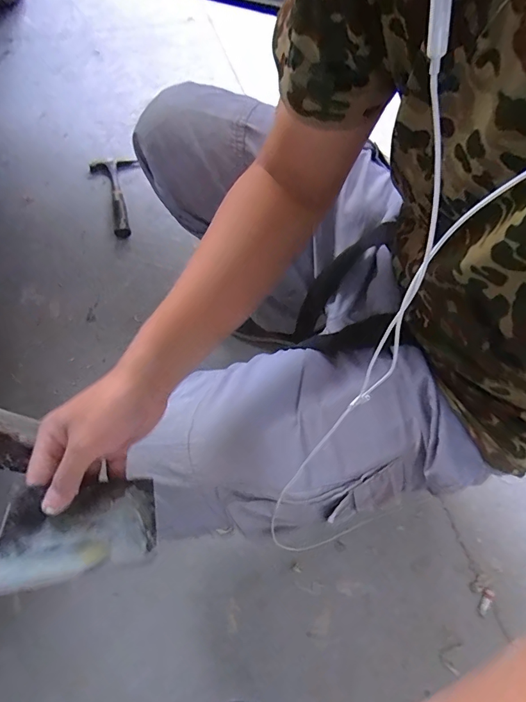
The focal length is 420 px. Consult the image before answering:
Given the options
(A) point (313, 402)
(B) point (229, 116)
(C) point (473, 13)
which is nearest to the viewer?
(C) point (473, 13)

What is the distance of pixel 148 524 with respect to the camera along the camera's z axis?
380 mm

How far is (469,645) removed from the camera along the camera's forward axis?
0.61m

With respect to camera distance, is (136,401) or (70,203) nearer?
(136,401)

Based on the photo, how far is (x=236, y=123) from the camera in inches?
19.73

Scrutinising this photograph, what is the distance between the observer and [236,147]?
19.79 inches

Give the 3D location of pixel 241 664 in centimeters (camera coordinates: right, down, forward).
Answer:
(-3.0, 43.7, 57.5)

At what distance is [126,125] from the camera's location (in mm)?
1141

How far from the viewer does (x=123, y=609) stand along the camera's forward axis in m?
0.62

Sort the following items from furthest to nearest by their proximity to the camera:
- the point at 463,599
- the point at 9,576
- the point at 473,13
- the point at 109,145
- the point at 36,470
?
the point at 109,145 > the point at 463,599 > the point at 36,470 > the point at 9,576 > the point at 473,13

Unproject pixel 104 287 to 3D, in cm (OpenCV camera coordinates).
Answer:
(-33.6, -13.3, 89.3)

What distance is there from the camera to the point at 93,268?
926mm

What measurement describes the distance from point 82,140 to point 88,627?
1.10 meters

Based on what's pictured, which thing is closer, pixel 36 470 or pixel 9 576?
pixel 9 576

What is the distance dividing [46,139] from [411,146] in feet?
3.88

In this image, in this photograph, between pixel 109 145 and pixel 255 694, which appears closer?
pixel 255 694

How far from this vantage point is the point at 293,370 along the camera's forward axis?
0.48 meters

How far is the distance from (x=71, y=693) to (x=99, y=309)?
0.64 meters

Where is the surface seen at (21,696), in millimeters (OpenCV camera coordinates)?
(-332, 475, 557)

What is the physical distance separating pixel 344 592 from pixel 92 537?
0.45 m

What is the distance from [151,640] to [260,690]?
0.17 meters

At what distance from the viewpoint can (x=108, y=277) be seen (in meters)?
0.91

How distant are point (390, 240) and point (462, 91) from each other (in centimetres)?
24.5
